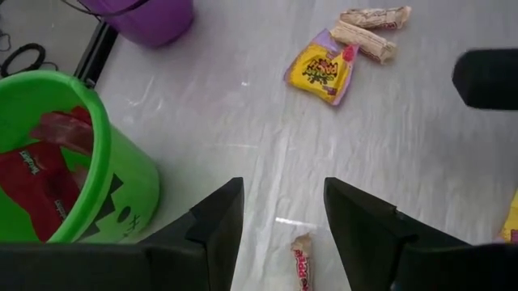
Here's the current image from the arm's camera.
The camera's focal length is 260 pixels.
Which way must you shift to be aligned with the small candy at (303,267): left or right?
Answer:
right
if the hand moves 15 cm straight ahead, does it still fall short of the small candy at (303,267)
True or false?
Answer:
false
